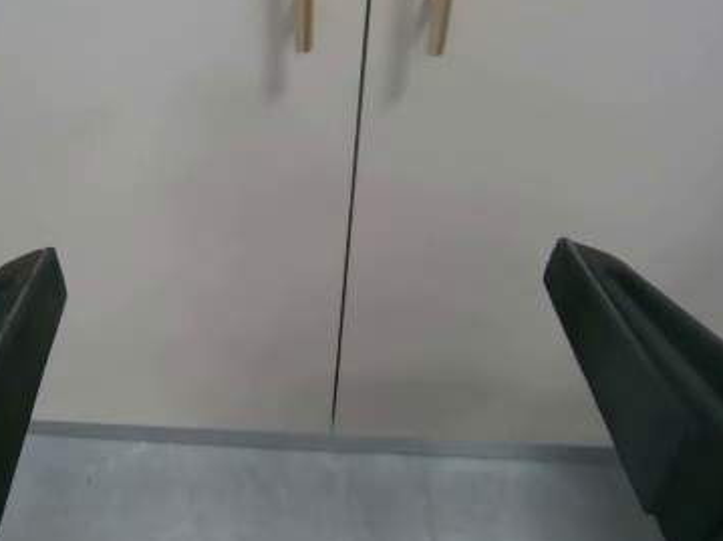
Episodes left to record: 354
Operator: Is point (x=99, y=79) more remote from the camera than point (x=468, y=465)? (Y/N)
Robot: N
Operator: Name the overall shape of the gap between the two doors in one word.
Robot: Line
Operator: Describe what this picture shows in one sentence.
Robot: A pair of closed, pale cabinet doors with gold-coloured handles stands above a grey surface, with two dark gripper fingers at the left and right edges.
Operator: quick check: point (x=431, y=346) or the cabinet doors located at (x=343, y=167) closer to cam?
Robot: The cabinet doors located at (x=343, y=167)
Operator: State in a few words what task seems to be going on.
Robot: Possibly approaching cabinet doors to open them
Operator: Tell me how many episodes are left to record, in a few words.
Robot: 354 episodes
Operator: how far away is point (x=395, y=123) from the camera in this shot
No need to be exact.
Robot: 50 centimetres
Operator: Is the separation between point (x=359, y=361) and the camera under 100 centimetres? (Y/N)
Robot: Y
